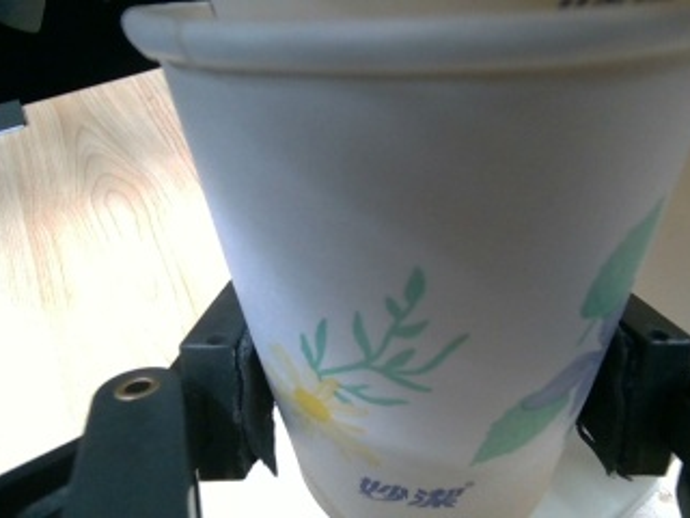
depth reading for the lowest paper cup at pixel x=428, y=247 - 0.05 m
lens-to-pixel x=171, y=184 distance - 0.28 m
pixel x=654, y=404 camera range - 0.07 m
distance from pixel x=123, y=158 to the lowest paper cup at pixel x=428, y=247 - 0.31 m
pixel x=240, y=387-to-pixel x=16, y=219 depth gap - 0.20 m
